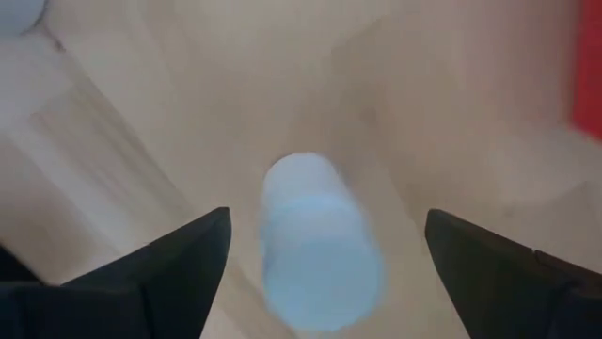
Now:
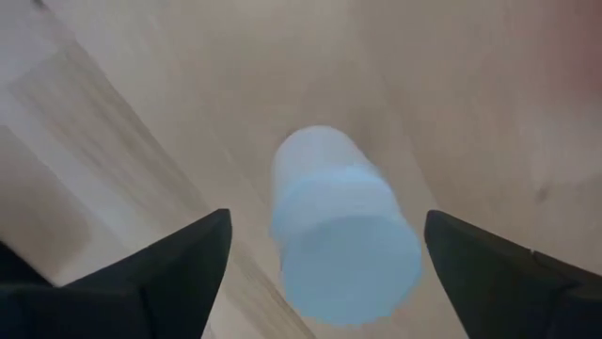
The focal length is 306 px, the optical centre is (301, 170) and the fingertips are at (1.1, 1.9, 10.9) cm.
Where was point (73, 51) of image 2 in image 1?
[86, 86]
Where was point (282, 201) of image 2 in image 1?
[270, 219]
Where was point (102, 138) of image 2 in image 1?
[106, 160]
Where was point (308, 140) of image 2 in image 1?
[296, 167]
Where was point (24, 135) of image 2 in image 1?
[36, 157]
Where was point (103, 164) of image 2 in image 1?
[105, 181]
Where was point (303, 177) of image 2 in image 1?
[290, 201]
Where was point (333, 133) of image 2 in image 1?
[318, 161]
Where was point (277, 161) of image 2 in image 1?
[265, 181]
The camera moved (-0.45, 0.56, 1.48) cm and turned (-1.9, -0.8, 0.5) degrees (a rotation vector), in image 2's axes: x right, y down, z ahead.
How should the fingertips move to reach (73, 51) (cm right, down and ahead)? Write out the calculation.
Same point in image 1: (86, 86)
Lens distortion: small
Without the rotation = (86, 86) rotated by (1.9, 0.8, -0.5) degrees = (90, 78)
Shift in y = 78 - 51 = 27 px
Pixels from centre = 78 - 170 = -92 px
Depth = (focal length * move down - pixels from centre * move ahead) / shift = (306 * 0.56 - (-92) * 1.48) / 27 = (171.36 - (-136.16)) / 27 = 307.52 / 27 = 11.4 cm
Right of the camera = (x - centre x) * depth / focal length = (73 - 301) * 11.4 / 306 = -8.5 cm
Down from the camera = (y - centre y) * depth / focal length = (51 - 170) * 11.4 / 306 = -4.4 cm
Offset = (right, down, depth) - fingertips = (-8.5, -4.4, 11.4) - (1.1, 1.9, 10.9) = (-9.6, -6.3, 0.5) cm
Between the fingers? no
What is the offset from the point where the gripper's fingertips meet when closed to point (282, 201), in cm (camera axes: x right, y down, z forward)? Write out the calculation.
Same point in image 1: (270, 219)
Lens distortion: small
Without the rotation = (270, 219) rotated by (1.9, 0.8, -0.5) degrees = (275, 209)
Shift in y = 209 - 201 = 8 px, too small to triangulate
Depth by eye ≈ 9.0 cm
Right of the camera = (x - centre x) * depth / focal length = (282 - 301) * 9.0 / 306 = -0.6 cm
Down from the camera = (y - centre y) * depth / focal length = (201 - 170) * 9.0 / 306 = 0.9 cm
Offset = (right, down, depth) - fingertips = (-0.6, 0.9, 9.0) - (1.1, 1.9, 10.9) = (-1.7, -1.0, -1.9) cm
Between the fingers? maybe
